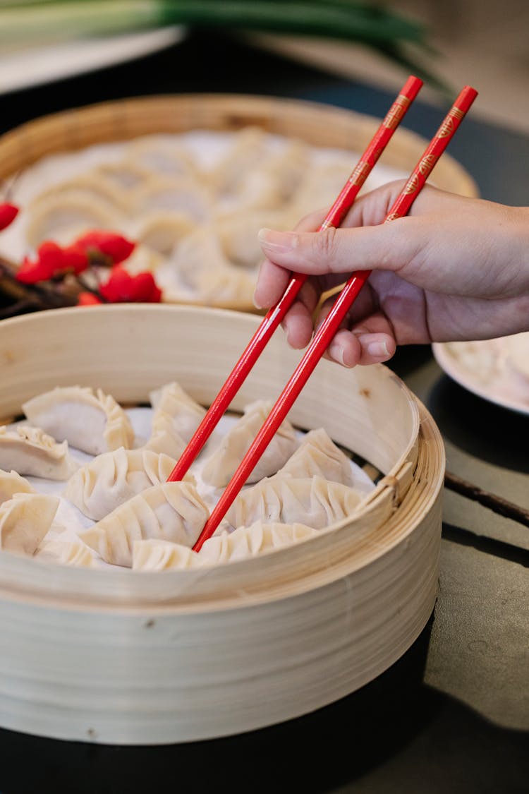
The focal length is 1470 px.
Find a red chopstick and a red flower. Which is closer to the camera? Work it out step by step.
Red chopstick: at (336, 315), depth ≈ 63.0 cm
Red flower: at (52, 262), depth ≈ 77.8 cm
Comparison: 63.0 < 77.8
Answer: red chopstick
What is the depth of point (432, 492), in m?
0.59
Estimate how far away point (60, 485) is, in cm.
66.9
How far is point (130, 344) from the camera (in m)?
0.73
